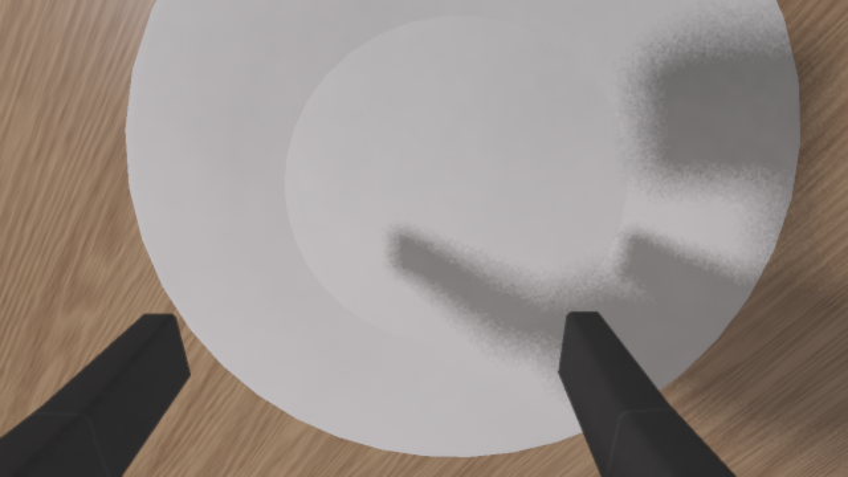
what in-plane offset gets the end effector aligned with the plate @ (457, 196) in the wrist cam view
[inches]
Answer: Approximately 1.0 inches to the right and 0.0 inches up.
State the gripper-frame displacement from the fingertips to the spot at pixel (830, 382). [inches]
Answer: Move 8.0 inches to the right, 3.6 inches down and 3.6 inches forward.
What depth does the camera see the plate @ (457, 196) at? [inches]
Answer: Depth: 7.1 inches.
